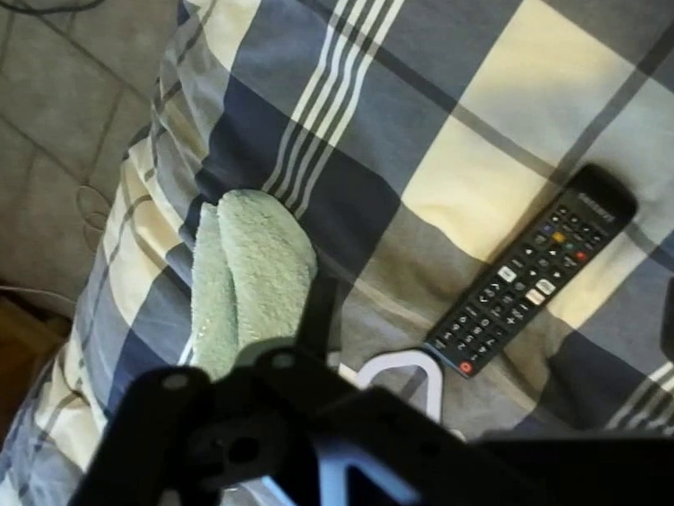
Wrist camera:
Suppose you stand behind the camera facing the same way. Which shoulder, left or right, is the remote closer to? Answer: Right.
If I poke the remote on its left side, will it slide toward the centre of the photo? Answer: No.
